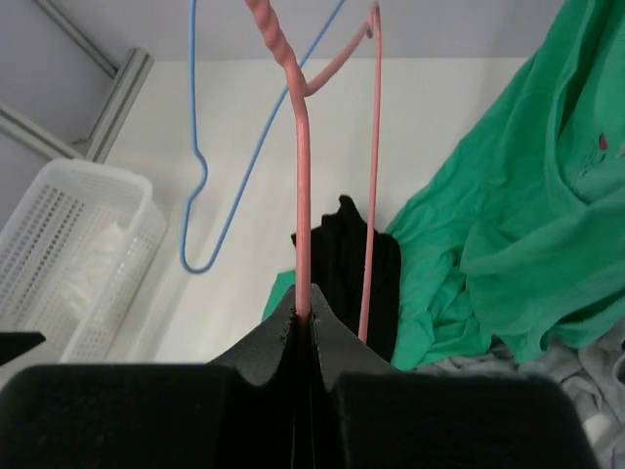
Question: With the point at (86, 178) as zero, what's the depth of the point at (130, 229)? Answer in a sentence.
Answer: I'd say -4.2 inches.

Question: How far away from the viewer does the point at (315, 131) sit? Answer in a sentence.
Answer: Its depth is about 26.1 inches.

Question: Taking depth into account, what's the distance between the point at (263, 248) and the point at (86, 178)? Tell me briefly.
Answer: Close to 13.6 inches.

